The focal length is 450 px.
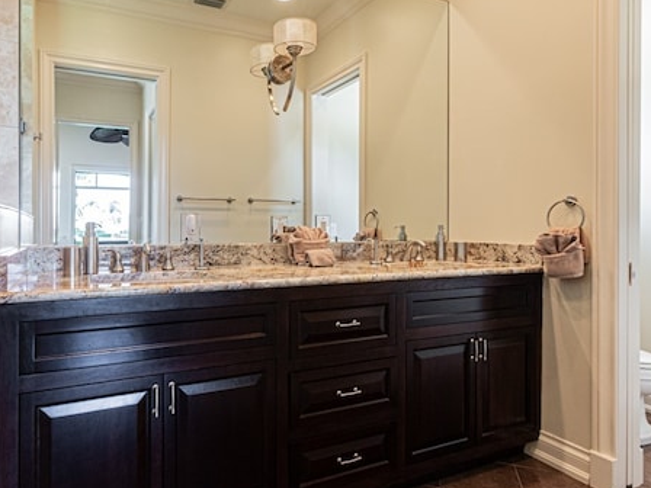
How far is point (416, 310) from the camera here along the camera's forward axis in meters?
1.89

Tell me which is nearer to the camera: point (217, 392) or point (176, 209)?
point (217, 392)

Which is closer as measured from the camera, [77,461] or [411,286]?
[77,461]

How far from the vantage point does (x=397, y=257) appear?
8.62 feet

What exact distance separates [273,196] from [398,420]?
1.16 m

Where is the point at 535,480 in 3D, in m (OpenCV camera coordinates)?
(0.90, 1.02, 2.09)

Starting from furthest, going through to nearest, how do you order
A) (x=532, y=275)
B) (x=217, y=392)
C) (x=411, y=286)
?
(x=532, y=275)
(x=411, y=286)
(x=217, y=392)

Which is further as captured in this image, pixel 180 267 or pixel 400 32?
pixel 400 32

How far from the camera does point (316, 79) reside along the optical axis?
237 centimetres

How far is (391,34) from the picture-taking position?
2594 millimetres

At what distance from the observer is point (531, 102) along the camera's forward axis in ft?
7.51

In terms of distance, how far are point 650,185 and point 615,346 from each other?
4.91ft

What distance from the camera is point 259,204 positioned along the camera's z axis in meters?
2.19

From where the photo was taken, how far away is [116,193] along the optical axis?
181cm

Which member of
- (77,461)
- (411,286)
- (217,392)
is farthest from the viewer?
(411,286)

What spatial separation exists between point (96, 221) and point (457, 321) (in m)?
1.58

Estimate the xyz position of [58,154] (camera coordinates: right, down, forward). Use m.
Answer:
(-1.08, -0.36, 1.69)

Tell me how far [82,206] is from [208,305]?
785mm

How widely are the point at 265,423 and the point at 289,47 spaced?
5.81ft

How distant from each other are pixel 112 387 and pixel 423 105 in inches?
88.4

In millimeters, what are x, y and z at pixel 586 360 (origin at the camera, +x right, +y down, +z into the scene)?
(1127, 510, 2126)

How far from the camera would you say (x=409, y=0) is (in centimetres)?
260

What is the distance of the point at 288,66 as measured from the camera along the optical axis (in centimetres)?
229
